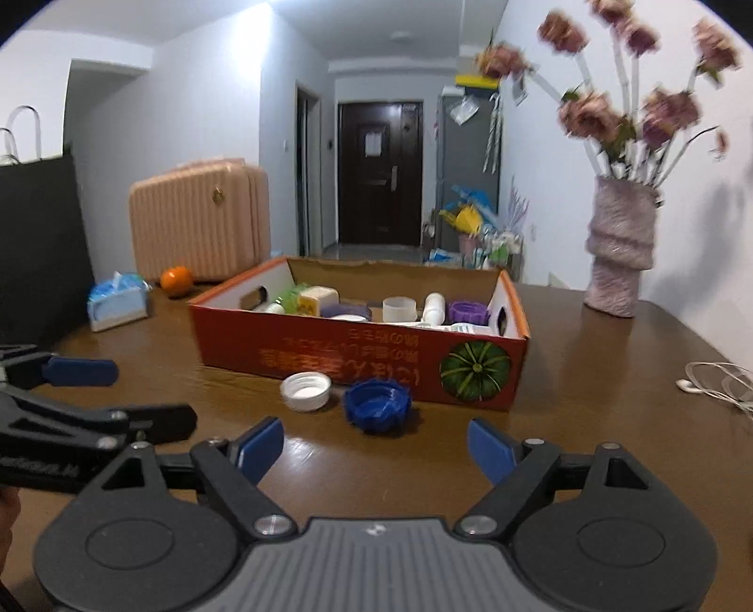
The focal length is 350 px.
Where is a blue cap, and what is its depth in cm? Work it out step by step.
Position in the image: (376, 411)
Edge pixels: (343, 406), (411, 406)
Size in pixels = 411 - 343 = 68 px
Physical size ≈ 5.2 cm
Depth = focal length · physical size / size in pixels = 350 · 5.2 / 68 = 26.8 cm
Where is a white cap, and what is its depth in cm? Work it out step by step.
Position in the image: (306, 391)
Edge pixels: (280, 392), (331, 392)
Size in pixels = 331 - 280 = 51 px
Physical size ≈ 4.4 cm
Depth = focal length · physical size / size in pixels = 350 · 4.4 / 51 = 30.2 cm
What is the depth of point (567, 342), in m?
0.416
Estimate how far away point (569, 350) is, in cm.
39.8
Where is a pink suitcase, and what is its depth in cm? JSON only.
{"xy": [197, 216], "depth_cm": 57.4}
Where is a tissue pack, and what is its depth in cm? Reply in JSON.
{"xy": [117, 306], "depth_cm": 45.1}
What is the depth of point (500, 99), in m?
2.366
